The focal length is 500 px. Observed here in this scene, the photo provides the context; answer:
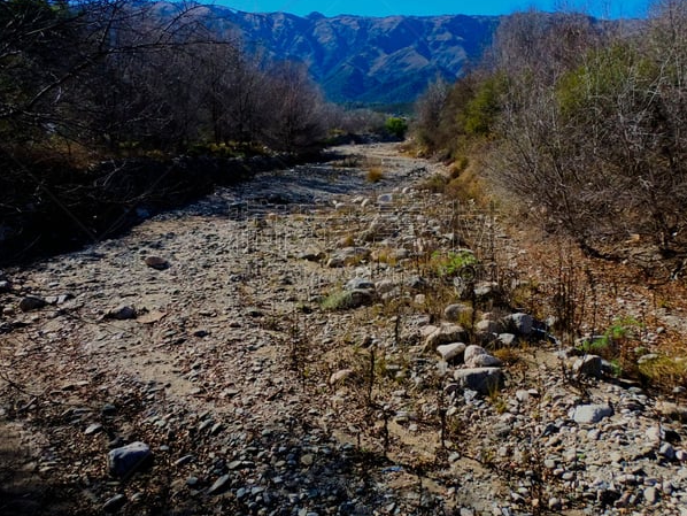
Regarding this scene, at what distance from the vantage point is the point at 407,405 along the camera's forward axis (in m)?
3.87

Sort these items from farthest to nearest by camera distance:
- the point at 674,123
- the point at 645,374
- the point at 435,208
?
1. the point at 435,208
2. the point at 674,123
3. the point at 645,374

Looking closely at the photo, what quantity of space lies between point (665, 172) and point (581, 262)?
156 centimetres

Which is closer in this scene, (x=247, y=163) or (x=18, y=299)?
(x=18, y=299)

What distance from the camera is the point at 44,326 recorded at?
565 cm

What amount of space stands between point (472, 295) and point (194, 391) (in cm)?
300

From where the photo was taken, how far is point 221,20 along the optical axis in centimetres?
266

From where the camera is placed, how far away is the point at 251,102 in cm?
2383

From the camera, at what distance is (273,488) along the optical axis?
305 cm

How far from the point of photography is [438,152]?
2662 centimetres

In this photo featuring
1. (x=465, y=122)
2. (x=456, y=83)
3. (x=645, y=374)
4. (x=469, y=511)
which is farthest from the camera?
(x=456, y=83)

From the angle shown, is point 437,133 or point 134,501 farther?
point 437,133

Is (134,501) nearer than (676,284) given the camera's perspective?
Yes

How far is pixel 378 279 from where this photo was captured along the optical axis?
6583 mm

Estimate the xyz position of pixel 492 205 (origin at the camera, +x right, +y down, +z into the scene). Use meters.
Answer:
(3.33, -1.19, 11.04)

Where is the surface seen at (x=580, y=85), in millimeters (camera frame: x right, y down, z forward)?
(3632, -2641, 7455)

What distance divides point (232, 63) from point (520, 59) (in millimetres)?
12718

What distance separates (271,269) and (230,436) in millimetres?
4187

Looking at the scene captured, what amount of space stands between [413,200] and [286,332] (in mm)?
8727

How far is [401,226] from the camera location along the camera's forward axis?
989 centimetres

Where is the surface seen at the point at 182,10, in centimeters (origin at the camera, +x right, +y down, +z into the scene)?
(-81, -124, 251)

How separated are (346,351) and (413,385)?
3.00ft

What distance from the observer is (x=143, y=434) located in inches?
145
